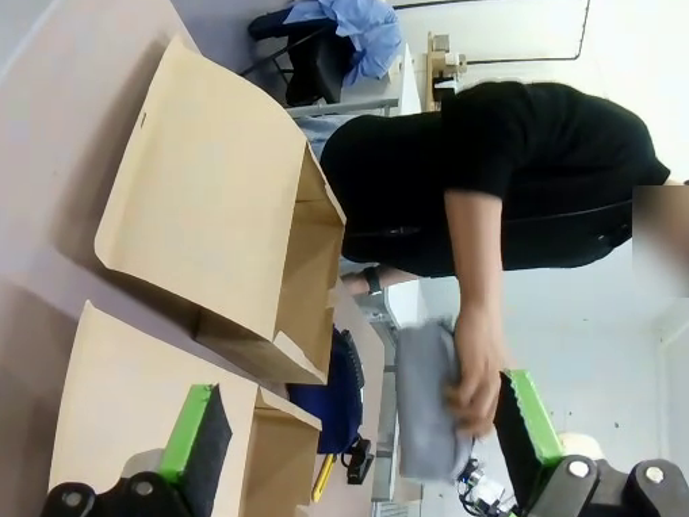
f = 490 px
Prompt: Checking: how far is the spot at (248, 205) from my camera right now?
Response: I'd say 442mm.

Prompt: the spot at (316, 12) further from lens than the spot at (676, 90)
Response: no

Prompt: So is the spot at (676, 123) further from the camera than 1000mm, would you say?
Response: yes

